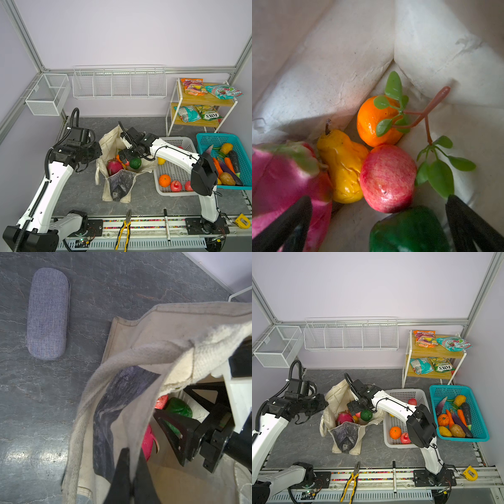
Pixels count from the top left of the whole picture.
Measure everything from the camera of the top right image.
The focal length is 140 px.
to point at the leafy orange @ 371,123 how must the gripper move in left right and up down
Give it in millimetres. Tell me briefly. 6 millimetres left and 15 millimetres up, then it's aligned.
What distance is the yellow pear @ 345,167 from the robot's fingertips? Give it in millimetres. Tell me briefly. 67 millimetres away.
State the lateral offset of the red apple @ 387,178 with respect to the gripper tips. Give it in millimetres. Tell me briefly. 10 millimetres right, approximately.
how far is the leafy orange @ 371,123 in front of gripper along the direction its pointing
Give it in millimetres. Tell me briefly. About 82 millimetres along the axis.
